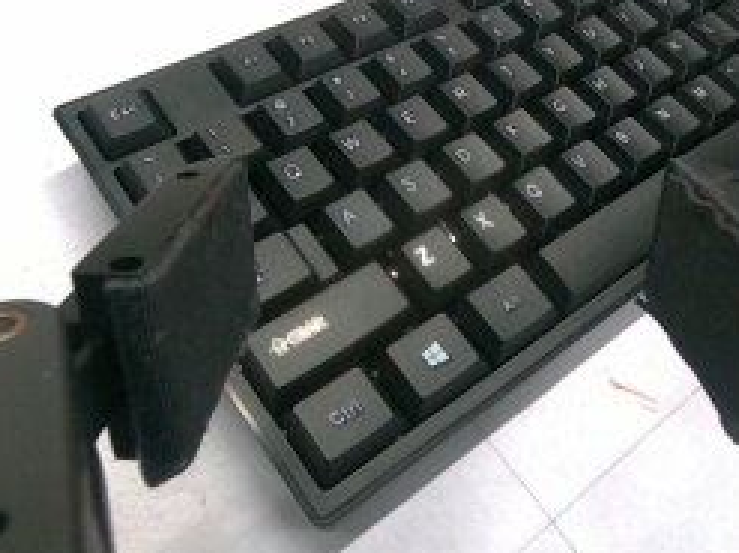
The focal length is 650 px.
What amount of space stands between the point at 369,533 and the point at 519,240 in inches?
3.06

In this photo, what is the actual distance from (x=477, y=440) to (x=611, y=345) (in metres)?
0.05

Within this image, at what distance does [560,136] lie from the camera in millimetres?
184

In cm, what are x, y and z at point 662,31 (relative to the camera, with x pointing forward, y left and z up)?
(21.4, -10.1, 8.4)

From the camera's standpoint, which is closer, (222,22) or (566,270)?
(566,270)

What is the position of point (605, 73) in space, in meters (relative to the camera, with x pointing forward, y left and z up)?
(0.196, -0.074, 0.063)

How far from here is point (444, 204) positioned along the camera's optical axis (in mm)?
165

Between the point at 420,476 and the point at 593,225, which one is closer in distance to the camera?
the point at 420,476

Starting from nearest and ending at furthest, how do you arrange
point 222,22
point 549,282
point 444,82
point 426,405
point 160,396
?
point 160,396 < point 426,405 < point 549,282 < point 444,82 < point 222,22

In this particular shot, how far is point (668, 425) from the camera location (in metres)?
0.16

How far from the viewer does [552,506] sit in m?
0.15

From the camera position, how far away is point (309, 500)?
13.0 centimetres

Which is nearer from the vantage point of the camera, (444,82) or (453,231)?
(453,231)

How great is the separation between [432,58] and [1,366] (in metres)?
0.16

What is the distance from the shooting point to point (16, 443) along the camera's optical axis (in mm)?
61

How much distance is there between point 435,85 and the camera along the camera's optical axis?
0.19 m

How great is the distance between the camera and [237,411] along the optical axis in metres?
0.15

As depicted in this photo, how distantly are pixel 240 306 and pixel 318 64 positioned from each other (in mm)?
105

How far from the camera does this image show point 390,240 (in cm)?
16.2

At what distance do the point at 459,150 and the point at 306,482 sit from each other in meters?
0.09

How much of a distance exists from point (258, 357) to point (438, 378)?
3.9cm

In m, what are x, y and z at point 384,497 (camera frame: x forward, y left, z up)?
(0.144, -0.004, -0.049)

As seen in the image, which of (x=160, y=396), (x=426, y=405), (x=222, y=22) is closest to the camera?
(x=160, y=396)
